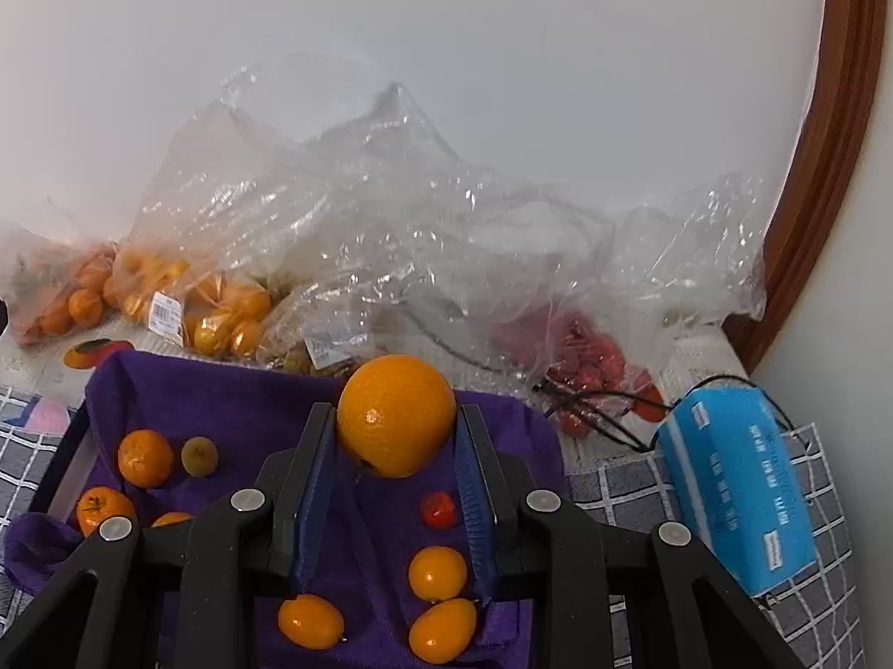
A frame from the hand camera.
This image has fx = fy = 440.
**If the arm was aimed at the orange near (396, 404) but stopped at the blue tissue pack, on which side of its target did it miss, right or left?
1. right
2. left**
1. right

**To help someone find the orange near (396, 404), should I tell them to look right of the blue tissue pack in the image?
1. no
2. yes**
1. no

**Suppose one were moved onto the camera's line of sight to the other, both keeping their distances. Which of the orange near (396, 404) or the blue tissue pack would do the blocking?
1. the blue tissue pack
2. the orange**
2. the orange

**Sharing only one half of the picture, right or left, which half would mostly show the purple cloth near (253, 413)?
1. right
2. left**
2. left

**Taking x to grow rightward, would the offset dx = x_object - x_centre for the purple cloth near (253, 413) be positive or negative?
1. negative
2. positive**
1. negative

